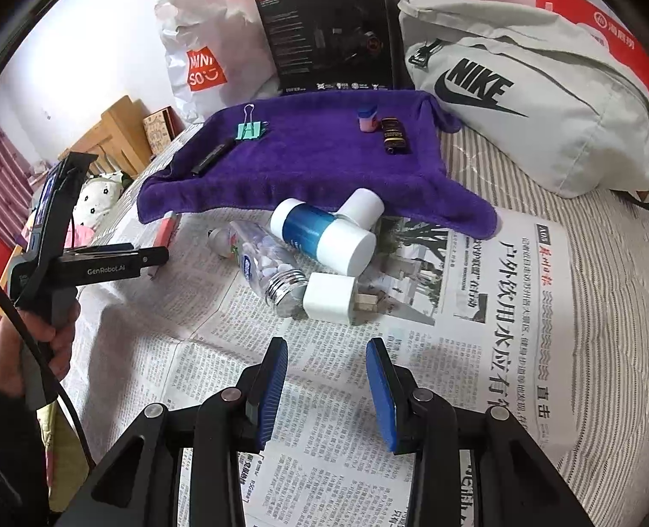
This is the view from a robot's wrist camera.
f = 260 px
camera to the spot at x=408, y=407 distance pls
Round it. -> Close to 0.07m.
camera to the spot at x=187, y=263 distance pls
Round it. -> Close to 0.23m.
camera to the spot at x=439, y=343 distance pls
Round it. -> Close to 0.15m.
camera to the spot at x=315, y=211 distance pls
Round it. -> Close to 0.19m.
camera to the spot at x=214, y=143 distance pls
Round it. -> Close to 0.36m.
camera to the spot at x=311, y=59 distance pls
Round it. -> Close to 0.35m.
